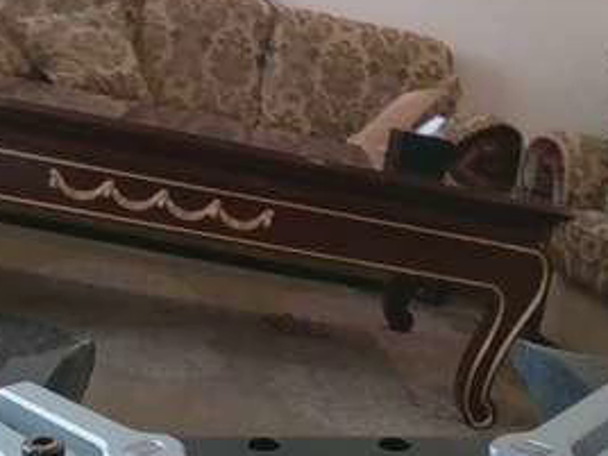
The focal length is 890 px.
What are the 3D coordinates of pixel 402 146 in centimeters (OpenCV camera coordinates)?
(22.1, -18.6, 200.7)

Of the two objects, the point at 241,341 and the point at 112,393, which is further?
the point at 241,341

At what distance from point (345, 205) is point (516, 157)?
142.5 centimetres

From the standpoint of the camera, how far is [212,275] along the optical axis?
9.315 ft

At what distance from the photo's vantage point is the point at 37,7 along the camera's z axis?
3311 mm

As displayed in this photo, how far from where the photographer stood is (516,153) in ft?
10.120

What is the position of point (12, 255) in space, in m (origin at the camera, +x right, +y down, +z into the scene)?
(-0.837, 0.077, 2.531)

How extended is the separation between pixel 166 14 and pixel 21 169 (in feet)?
6.105

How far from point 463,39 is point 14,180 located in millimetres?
2633

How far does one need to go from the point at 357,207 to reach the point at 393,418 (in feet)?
1.499

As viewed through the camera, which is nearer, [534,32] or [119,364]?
[119,364]

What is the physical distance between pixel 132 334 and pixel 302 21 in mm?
1853

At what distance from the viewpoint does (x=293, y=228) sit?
6.025ft

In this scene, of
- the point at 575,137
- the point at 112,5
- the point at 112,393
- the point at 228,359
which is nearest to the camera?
the point at 112,393

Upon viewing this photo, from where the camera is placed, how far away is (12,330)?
1.931 m

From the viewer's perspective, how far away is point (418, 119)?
306.1 centimetres

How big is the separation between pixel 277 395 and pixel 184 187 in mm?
483

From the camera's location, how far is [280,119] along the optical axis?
346.3cm

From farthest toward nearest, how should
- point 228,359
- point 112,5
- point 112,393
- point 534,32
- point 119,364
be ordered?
1. point 534,32
2. point 112,5
3. point 228,359
4. point 119,364
5. point 112,393

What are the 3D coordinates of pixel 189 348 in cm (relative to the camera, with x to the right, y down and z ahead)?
(-26.5, 27.4, 207.0)

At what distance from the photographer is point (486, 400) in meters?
1.975

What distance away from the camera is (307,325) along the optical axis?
2496 millimetres

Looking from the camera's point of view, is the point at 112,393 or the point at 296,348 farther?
the point at 296,348
